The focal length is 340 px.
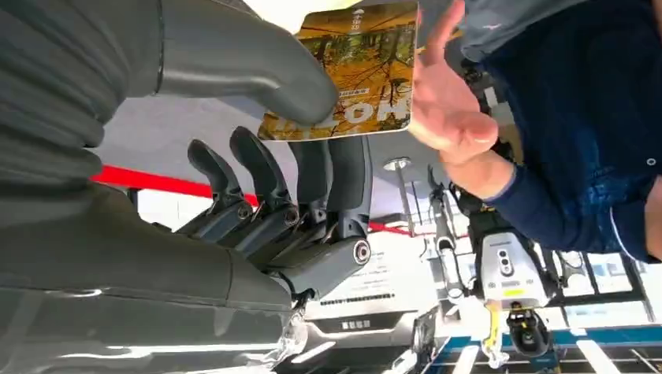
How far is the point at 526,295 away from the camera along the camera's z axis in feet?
5.479

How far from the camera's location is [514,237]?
5.735 ft

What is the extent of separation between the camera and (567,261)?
1706 millimetres

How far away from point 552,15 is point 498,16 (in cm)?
11.2

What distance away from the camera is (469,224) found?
74.07 inches

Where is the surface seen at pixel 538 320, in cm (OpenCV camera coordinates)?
(106.4, 68.7, 171.9)

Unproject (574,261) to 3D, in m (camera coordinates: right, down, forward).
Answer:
(1.228, 0.375, 1.696)

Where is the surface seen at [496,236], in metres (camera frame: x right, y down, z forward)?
(0.867, 0.261, 1.777)

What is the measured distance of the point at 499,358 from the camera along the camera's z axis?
1.654m

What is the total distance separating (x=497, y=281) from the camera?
1725 millimetres

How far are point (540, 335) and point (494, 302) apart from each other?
0.277 meters

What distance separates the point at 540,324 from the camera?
1.717 meters

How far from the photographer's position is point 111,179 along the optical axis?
3.022 ft

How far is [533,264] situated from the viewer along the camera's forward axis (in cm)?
169.4
